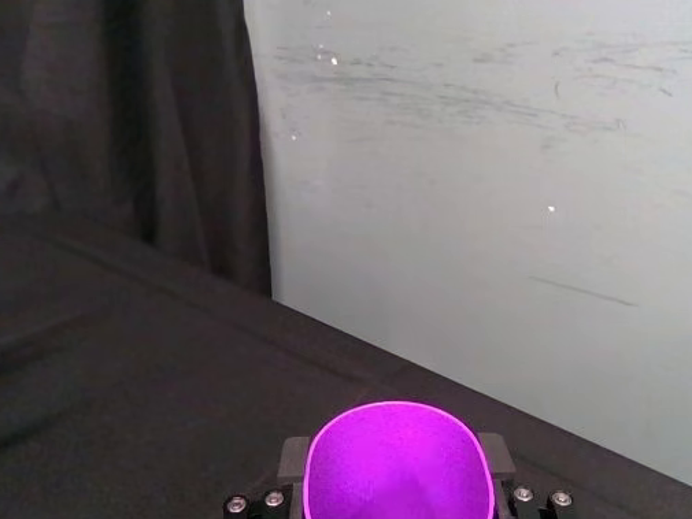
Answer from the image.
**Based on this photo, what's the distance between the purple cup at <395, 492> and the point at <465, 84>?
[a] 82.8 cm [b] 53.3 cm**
b

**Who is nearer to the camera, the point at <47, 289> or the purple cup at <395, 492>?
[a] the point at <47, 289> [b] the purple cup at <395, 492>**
b

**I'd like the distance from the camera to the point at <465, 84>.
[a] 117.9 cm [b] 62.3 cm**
b

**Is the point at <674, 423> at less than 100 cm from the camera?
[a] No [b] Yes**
b

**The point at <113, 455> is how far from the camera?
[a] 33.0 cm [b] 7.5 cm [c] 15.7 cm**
a

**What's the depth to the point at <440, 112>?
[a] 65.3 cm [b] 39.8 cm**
a

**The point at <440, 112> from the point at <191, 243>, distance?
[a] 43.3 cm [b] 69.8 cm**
a

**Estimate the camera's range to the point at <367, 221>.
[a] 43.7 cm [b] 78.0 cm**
b

